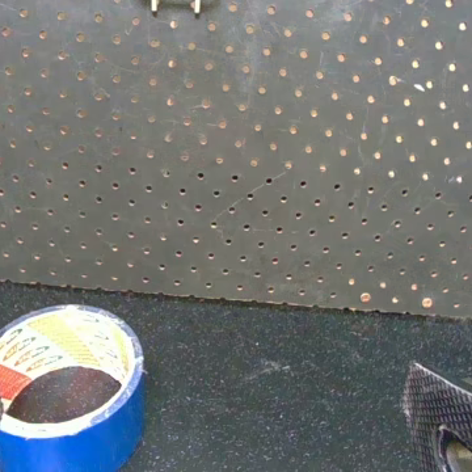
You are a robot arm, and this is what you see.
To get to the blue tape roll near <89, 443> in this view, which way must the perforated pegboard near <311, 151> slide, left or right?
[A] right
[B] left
B
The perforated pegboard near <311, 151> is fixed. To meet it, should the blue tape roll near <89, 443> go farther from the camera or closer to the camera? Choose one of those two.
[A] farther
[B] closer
A
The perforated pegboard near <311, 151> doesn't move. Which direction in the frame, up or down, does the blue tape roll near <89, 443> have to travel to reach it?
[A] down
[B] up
B
